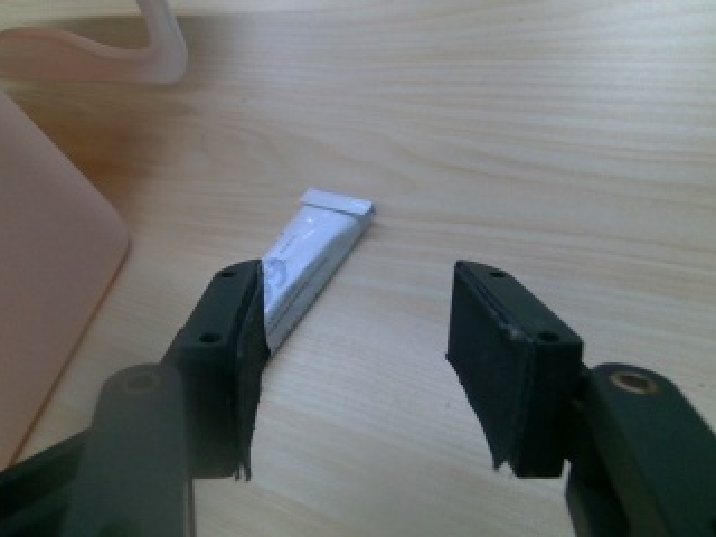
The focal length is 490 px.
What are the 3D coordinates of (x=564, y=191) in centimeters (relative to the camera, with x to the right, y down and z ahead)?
(8.1, -3.0, 19.8)

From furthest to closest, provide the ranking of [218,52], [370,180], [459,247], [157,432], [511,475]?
[218,52] → [370,180] → [459,247] → [511,475] → [157,432]

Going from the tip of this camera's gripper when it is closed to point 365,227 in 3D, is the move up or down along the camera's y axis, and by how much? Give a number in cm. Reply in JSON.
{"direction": "up", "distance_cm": 2.6}

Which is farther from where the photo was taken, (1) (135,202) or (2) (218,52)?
(2) (218,52)

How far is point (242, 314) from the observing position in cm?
8.5

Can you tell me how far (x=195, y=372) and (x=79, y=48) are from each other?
0.882 feet

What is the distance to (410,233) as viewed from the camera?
0.20m

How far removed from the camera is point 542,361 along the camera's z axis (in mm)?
75

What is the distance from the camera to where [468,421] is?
6.43 inches

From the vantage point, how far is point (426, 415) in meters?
0.17

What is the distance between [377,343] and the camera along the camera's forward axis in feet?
0.59

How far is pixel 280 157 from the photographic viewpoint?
232 mm

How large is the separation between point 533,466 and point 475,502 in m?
0.08

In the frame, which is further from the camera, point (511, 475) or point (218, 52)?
point (218, 52)

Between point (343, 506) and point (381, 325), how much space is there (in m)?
0.06

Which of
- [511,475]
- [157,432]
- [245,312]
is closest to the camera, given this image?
[157,432]

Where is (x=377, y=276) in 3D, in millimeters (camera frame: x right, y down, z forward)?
(7, 3, 194)

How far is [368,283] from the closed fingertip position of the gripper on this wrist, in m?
0.08

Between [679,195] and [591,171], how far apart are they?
0.03m

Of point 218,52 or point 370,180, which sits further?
point 218,52

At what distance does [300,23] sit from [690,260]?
0.739 ft

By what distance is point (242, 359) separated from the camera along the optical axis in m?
0.08

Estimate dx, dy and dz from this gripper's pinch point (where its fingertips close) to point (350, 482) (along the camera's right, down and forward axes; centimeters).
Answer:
(-0.2, 6.2, 4.7)

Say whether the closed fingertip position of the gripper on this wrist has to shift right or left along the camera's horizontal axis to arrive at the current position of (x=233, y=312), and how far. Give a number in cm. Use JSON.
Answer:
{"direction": "left", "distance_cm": 2.1}

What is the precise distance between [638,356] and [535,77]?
0.434 feet

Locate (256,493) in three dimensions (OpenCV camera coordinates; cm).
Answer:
(-3.5, 7.6, 16.2)

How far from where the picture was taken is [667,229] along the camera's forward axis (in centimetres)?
18.4
